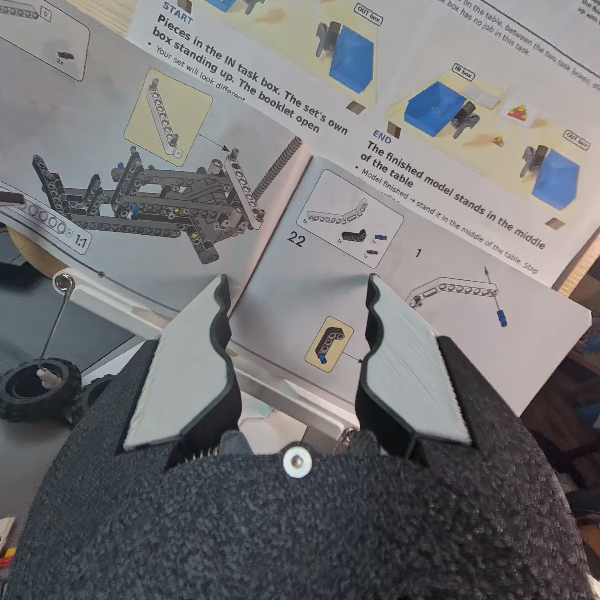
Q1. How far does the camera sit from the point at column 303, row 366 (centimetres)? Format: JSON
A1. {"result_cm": 15.5}

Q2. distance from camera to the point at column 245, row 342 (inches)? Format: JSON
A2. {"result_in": 6.1}

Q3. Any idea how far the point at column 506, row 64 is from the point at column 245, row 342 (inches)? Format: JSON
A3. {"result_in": 8.3}

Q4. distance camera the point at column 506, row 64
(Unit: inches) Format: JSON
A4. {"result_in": 5.4}

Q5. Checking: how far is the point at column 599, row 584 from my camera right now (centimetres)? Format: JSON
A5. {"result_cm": 18.0}

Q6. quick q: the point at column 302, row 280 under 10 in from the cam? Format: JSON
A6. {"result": true}

